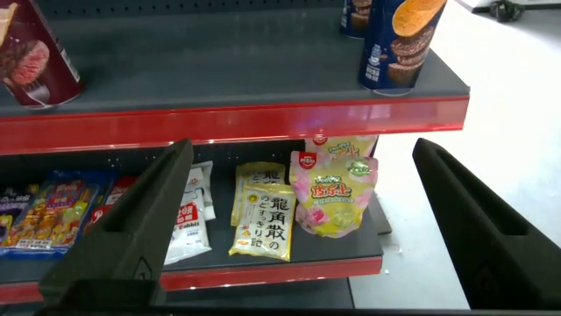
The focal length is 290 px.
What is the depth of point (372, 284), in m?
1.115
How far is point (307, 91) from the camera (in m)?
0.325
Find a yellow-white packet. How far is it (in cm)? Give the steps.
Location: (264, 231)
Edge pixels: (241, 218), (292, 223)
Apparent size = √((292 - 241)² + (223 - 218)²) = 51 px
Real size ≈ 12.3 cm
Distance from the camera = focal length × real size / apparent size = 290 × 12.3 / 51 = 69.9 cm
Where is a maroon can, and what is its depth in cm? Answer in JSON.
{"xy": [39, 75], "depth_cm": 28.6}
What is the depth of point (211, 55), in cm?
39.7
